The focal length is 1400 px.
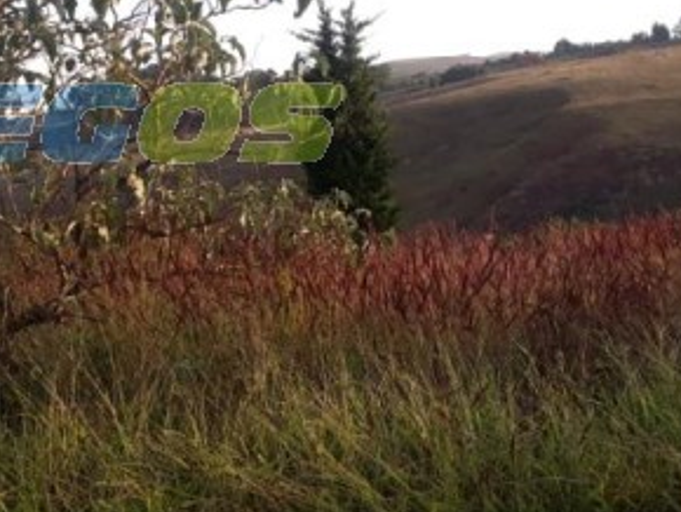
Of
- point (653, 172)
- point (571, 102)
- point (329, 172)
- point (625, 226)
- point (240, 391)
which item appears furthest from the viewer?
point (571, 102)

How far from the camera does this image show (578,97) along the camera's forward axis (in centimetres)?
5428

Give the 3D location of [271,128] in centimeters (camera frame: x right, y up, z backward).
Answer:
(-35, 66, -713)

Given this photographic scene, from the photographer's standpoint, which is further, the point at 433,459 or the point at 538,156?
the point at 538,156

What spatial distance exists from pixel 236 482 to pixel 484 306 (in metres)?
2.26

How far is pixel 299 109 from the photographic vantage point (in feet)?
23.7

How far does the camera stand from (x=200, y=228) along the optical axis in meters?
6.54

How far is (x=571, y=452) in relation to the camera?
13.9 ft

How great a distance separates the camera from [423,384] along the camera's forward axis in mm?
5117

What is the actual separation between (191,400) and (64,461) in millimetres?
661

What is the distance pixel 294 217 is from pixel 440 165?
151ft

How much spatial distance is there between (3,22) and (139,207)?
1003 mm

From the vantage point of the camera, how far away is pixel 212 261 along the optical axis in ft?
22.8

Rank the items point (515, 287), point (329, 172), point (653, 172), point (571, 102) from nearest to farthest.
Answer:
point (515, 287), point (329, 172), point (653, 172), point (571, 102)

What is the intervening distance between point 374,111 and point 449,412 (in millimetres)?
14031

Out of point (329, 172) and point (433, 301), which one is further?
point (329, 172)

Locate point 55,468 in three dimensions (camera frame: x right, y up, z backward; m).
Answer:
(-0.91, -0.68, -4.45)

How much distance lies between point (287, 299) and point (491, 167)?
4310 centimetres

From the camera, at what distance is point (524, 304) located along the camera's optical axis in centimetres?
622

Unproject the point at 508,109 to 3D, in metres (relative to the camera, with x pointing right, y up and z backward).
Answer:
(6.80, 5.96, -56.89)

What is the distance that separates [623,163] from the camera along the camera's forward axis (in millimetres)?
44538

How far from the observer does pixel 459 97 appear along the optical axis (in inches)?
2489
